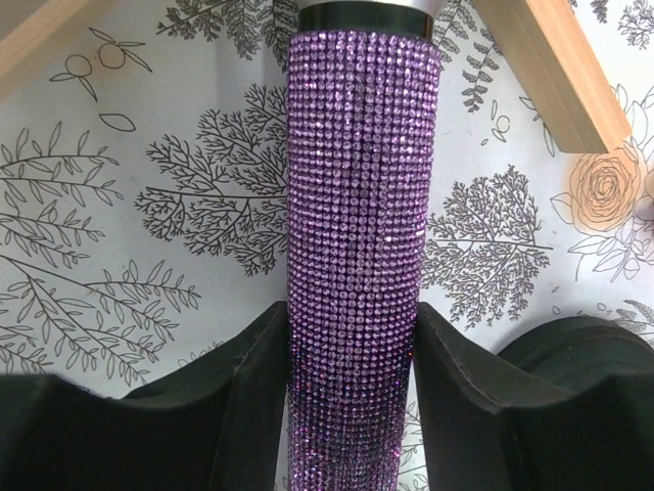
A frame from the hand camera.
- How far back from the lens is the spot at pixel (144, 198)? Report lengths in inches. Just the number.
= 5.4
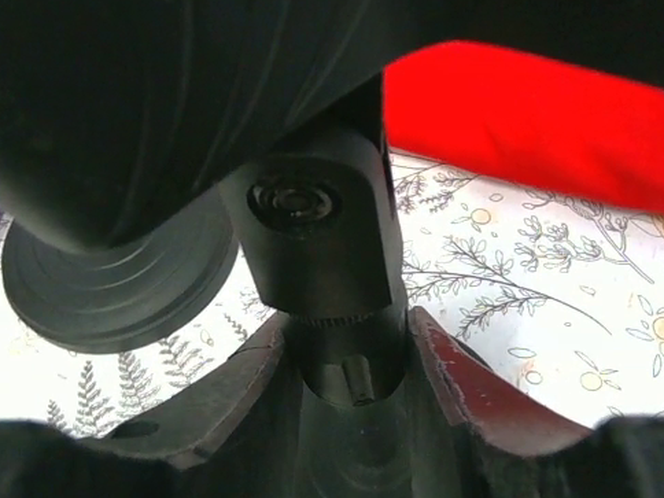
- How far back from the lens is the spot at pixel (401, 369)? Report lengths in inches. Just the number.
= 5.3
